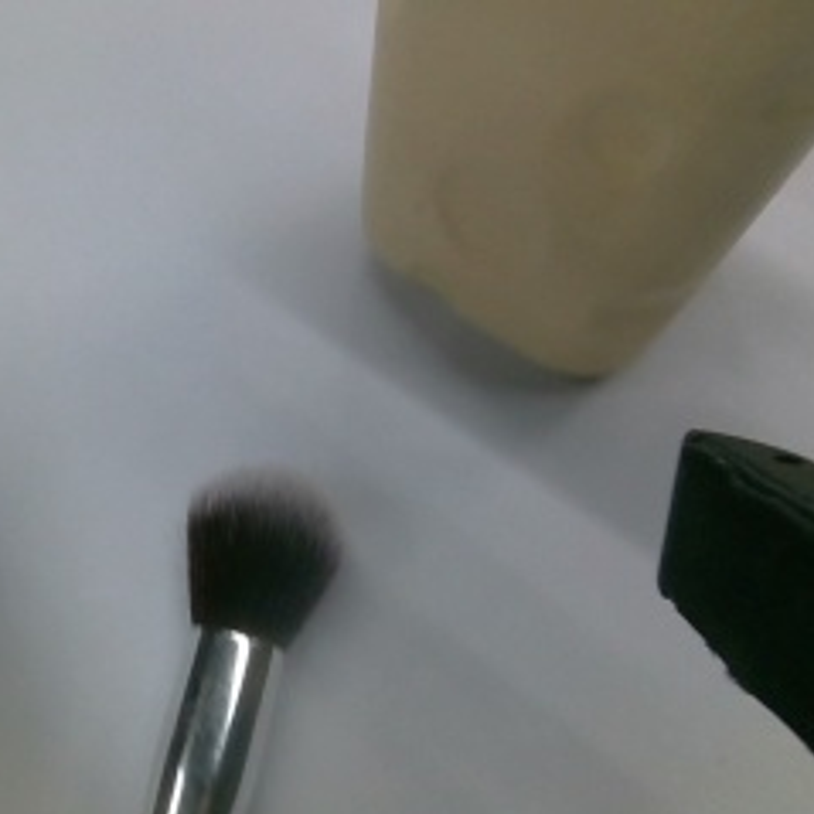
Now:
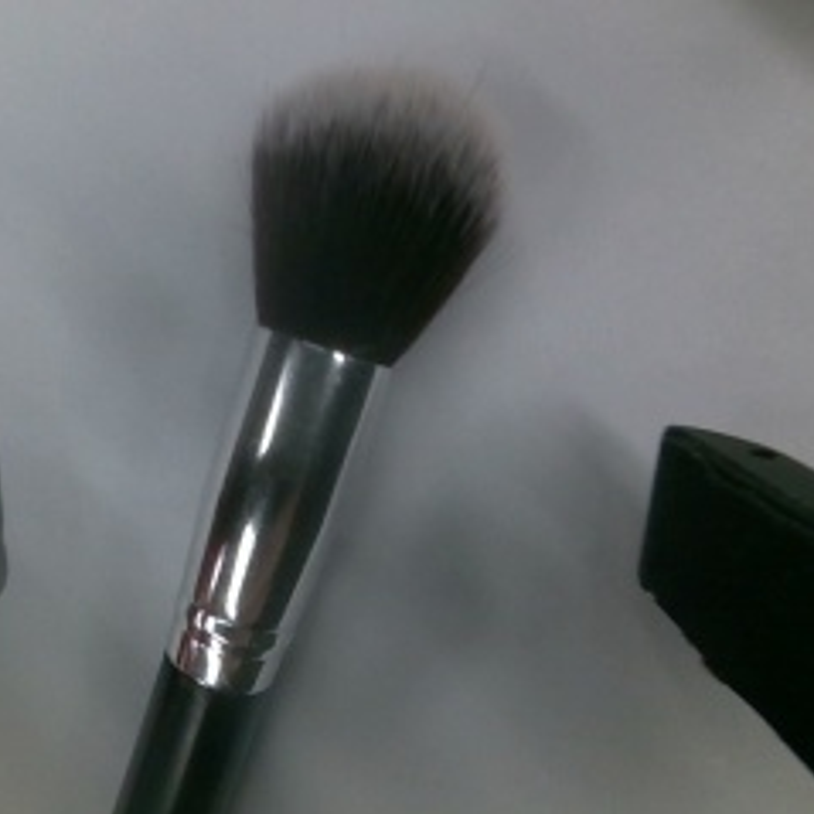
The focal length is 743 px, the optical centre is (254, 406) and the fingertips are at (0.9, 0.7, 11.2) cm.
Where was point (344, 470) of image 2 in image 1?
[259, 720]
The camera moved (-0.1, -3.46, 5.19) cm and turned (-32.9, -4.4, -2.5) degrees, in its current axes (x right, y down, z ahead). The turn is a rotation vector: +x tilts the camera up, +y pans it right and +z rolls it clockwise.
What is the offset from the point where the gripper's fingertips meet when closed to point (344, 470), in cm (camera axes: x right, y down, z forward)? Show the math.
Same point in image 1: (259, 720)
Lens distortion: small
Corrected for the turn = (259, 720) rotated by (32.9, 4.4, 2.5) degrees = (312, 276)
Parallax in y = 276 - 470 = -194 px
Pixels from centre = 276 - 406 = -130 px
Depth = (focal length * move down - pixels from centre * move ahead) / parallax = (743 * (-3.46) - (-130) * 5.19) / (-194) = (-2570.78 - (-674.7)) / (-194) = -1896.08 / (-194) = 9.8 cm
Right of the camera = (x - centre x) * depth / focal length = (344 - 254) * 9.8 / 743 = 1.2 cm
Down from the camera = (y - centre y) * depth / focal length = (470 - 406) * 9.8 / 743 = 0.8 cm
Offset = (right, down, depth) - fingertips = (1.2, 0.8, 9.8) - (0.9, 0.7, 11.2) = (0.3, 0.1, -1.4) cm
Is that point where the fingertips would close? yes
